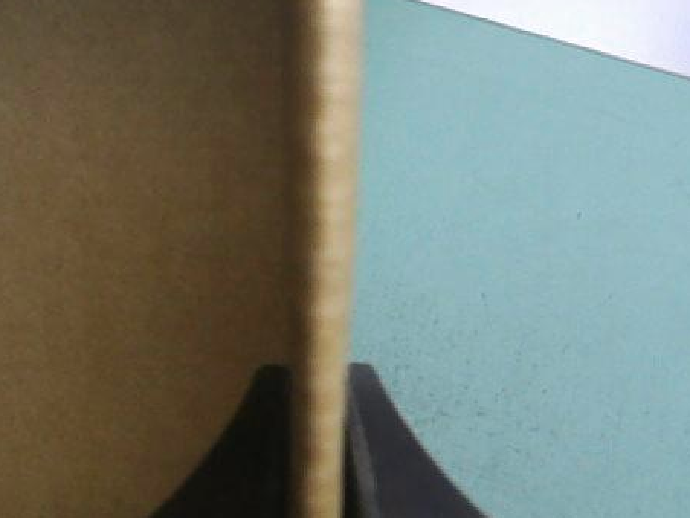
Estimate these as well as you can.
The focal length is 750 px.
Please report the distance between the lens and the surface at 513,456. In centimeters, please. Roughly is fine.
42 cm

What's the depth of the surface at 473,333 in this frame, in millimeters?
451 mm

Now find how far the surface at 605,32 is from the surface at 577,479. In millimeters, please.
363 mm

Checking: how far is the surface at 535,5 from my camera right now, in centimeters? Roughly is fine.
60 cm

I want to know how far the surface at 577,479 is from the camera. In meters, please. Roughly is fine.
0.42 m

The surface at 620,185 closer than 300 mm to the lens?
no

